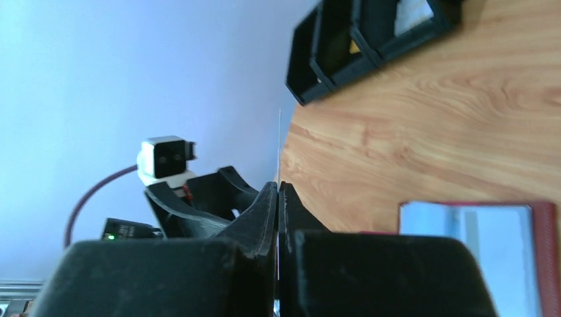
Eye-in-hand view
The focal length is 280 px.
What's the range from the camera to the spot at pixel [17, 270]?
Answer: 68.0 cm
Can you see whether the spot at pixel [44, 246] or the spot at pixel [468, 63] is farther from the camera?
Answer: The spot at pixel [44, 246]
What's the distance to the spot at pixel [378, 181] from the camera position?
Answer: 42.0 cm
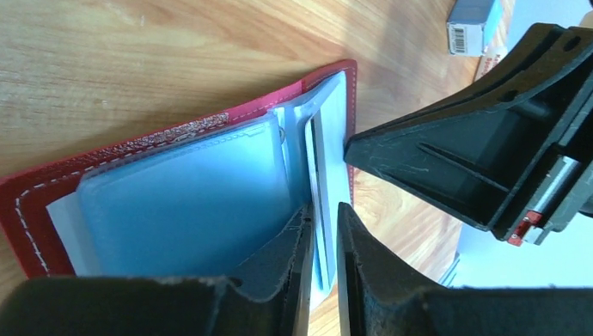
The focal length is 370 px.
What's the range from the camera to the spot at pixel [410, 55]?
Answer: 25.7 cm
Can you see whether the spot at pixel [109, 175] or the spot at pixel [333, 49] is farther from the camera?
Answer: The spot at pixel [333, 49]
What's the distance to the spot at pixel [89, 262] from the camera position?
Answer: 9.3 cm
